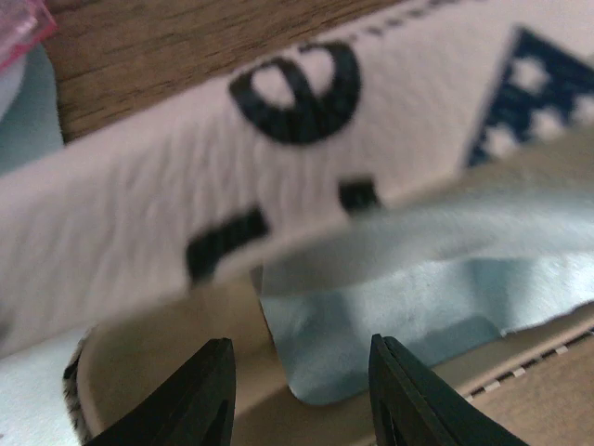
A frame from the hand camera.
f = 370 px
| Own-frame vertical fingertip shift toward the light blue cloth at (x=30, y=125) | Up. |
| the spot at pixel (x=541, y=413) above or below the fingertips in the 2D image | Below. |
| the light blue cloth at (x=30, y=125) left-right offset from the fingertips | Left 7cm. |
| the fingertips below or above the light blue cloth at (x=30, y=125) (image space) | Below. |
